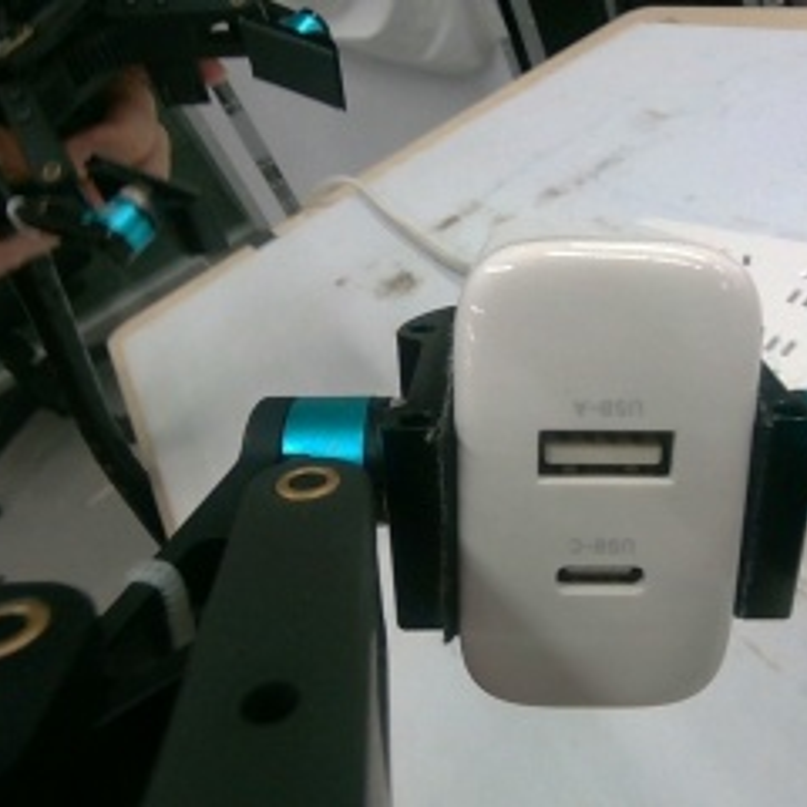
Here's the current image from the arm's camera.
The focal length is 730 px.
Prompt: how wide would u say the small white plug adapter is
Measure in mm. Use a full sentence.
Response: Side to side, the width of the small white plug adapter is about 34 mm.

